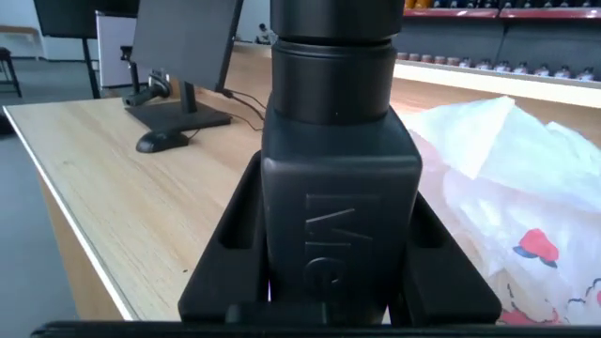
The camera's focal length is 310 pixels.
pixel (194, 55) observed depth - 59 cm.
depth to pixel (304, 289) - 8 cm.
est. distance pixel (348, 254) to pixel (23, 171) - 316 cm.
distance from camera to pixel (23, 171) - 238 cm.
pixel (348, 254) range from camera - 8 cm.
